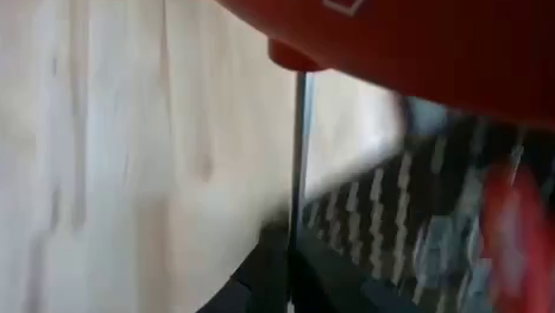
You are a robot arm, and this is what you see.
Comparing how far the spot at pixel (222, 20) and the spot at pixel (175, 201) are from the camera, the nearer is the spot at pixel (175, 201).
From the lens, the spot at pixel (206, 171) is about 16.5 inches away.
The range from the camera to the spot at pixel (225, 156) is 17.3 inches.
